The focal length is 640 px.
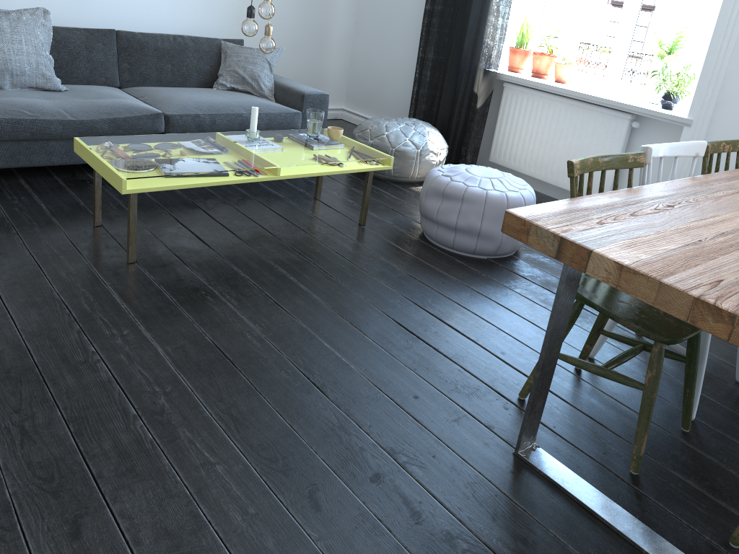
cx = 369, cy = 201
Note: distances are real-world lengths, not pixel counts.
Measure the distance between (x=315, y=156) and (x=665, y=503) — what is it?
9849 millimetres

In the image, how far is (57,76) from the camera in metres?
3.91

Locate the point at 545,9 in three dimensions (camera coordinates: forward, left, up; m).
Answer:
(4.80, -1.33, 1.45)

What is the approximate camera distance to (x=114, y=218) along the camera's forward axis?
304cm

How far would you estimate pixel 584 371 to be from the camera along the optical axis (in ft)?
7.65

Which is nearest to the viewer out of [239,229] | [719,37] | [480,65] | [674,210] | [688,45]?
[674,210]

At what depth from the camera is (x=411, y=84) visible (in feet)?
17.3

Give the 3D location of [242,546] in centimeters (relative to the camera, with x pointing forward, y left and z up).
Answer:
(142, 28, -77)

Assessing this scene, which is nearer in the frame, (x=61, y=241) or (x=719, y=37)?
(x=61, y=241)

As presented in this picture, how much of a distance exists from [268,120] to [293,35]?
61.7 inches

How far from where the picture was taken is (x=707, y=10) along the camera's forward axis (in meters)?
3.94

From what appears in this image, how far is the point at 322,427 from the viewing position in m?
1.84

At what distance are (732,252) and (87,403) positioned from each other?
178 centimetres

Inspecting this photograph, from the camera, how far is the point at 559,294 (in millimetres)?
1673

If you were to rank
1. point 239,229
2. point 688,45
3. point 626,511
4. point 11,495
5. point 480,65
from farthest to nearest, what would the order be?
point 480,65
point 688,45
point 239,229
point 626,511
point 11,495

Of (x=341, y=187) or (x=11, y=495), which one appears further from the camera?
(x=341, y=187)

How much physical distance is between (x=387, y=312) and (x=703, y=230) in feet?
4.00

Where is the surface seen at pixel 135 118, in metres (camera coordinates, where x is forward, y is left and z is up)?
(3.56, 1.31, 0.46)

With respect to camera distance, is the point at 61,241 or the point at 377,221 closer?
the point at 61,241

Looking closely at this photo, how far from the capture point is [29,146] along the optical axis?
3282 millimetres

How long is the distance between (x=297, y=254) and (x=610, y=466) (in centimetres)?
160

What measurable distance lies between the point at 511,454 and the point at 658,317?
578mm

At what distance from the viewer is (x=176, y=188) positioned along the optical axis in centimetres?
257
